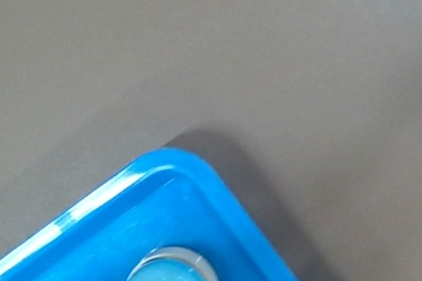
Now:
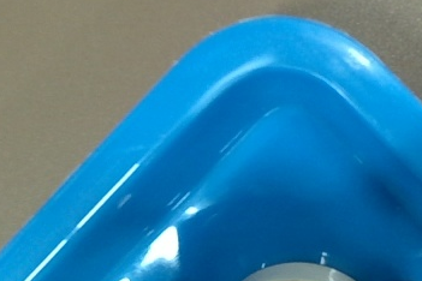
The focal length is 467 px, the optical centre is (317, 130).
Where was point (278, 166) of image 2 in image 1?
[175, 201]
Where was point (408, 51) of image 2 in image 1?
[242, 158]
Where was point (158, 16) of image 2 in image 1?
[126, 122]
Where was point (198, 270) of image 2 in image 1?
[130, 244]
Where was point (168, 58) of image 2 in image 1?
[129, 142]
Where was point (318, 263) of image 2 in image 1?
[188, 248]
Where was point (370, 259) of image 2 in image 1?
[212, 250]
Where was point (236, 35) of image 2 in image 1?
[157, 154]
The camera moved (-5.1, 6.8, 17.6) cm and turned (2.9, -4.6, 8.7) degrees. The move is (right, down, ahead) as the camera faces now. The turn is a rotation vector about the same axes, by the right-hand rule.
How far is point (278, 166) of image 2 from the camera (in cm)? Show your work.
Same point in image 1: (175, 201)
Lens distortion: small
Without the rotation = (175, 201) rotated by (-2.9, 4.6, -8.7) degrees = (228, 241)
Parallax in y = 241 - 166 = 75 px
Pixels from centre = 241 - 130 = 111 px
Depth = (focal length · move down - pixels from centre · move ahead) / parallax = (467 · 6.8 - 111 · 17.6) / 75 = (3175.6 - 1953.6) / 75 = 1222 / 75 = 16.3 cm
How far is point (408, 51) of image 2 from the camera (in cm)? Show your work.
Same point in image 1: (242, 158)
Lens distortion: small
Without the rotation = (242, 158) rotated by (-2.9, 4.6, -8.7) degrees = (286, 190)
Parallax in y = 190 - 51 = 139 px
Pixels from centre = 190 - 130 = 60 px
Depth = (focal length · move down - pixels from centre · move ahead) / parallax = (467 · 6.8 - 60 · 17.6) / 139 = (3175.6 - 1056) / 139 = 2119.6 / 139 = 15.2 cm
